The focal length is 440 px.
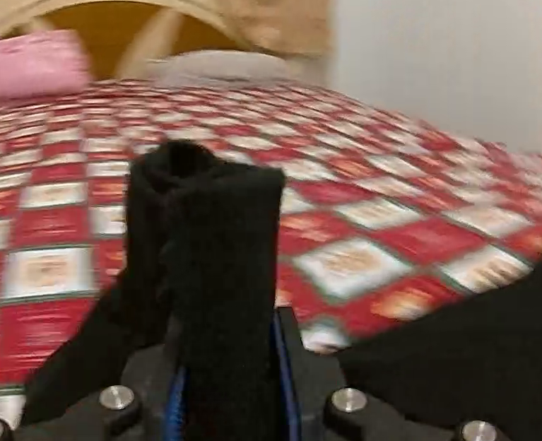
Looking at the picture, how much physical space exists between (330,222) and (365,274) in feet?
0.432

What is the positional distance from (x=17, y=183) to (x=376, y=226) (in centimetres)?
50.8

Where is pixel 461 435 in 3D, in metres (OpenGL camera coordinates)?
(0.035, -0.038, -0.065)

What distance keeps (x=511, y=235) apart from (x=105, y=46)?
182.2 cm

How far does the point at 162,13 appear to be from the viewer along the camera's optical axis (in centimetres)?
177.4

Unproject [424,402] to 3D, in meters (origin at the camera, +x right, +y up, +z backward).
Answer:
(0.079, -0.092, -0.198)

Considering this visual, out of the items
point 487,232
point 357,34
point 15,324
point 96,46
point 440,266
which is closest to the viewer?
point 15,324

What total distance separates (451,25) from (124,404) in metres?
2.141

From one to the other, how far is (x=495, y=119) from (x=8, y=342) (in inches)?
75.07

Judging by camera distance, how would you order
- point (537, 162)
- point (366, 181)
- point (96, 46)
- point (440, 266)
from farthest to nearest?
point (96, 46)
point (537, 162)
point (366, 181)
point (440, 266)

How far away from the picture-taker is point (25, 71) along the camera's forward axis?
4.204ft

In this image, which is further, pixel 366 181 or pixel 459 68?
pixel 459 68

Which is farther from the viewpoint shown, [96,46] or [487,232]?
[96,46]

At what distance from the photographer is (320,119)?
1078mm

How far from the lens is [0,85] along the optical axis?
1239 mm

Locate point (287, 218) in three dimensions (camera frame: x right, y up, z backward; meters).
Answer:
(0.019, 0.002, -0.505)

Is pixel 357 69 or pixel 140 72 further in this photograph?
pixel 357 69

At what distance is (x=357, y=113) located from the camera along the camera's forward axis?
1.225 metres

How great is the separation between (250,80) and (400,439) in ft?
5.668

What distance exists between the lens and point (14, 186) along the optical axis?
1.824 feet

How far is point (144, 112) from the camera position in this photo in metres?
1.102

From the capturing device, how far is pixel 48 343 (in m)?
0.275

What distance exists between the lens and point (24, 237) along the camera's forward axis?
417mm
